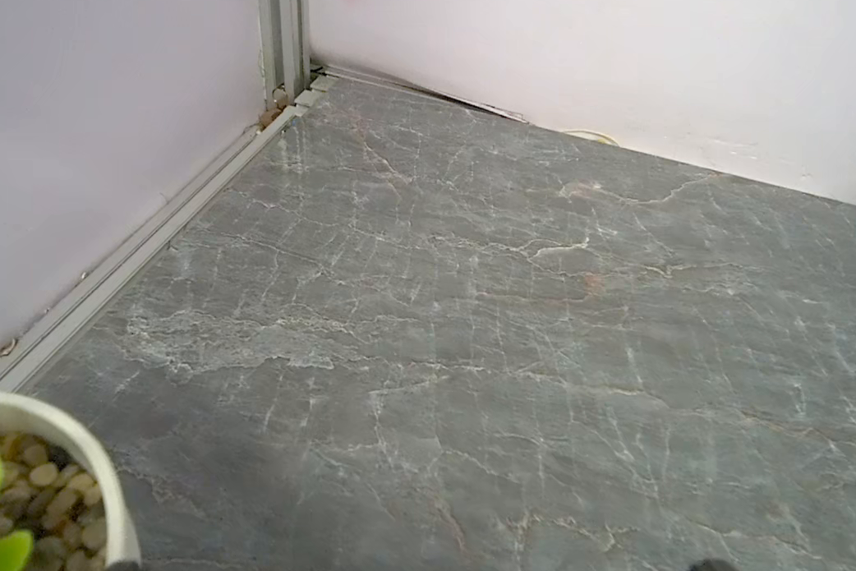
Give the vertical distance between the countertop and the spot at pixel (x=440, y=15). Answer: 5.2 centimetres
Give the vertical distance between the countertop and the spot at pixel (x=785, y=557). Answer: 0.0 centimetres
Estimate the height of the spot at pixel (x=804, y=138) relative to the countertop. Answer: 2.1 centimetres
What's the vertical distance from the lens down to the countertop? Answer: 19.9 centimetres
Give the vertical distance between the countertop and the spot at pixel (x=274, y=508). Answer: 0.0 centimetres
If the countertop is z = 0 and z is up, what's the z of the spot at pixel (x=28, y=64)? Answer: 7.9 centimetres
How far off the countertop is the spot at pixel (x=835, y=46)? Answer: 8.1 centimetres
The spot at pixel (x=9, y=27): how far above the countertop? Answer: 9.6 centimetres
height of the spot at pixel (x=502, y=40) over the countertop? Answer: 4.4 centimetres
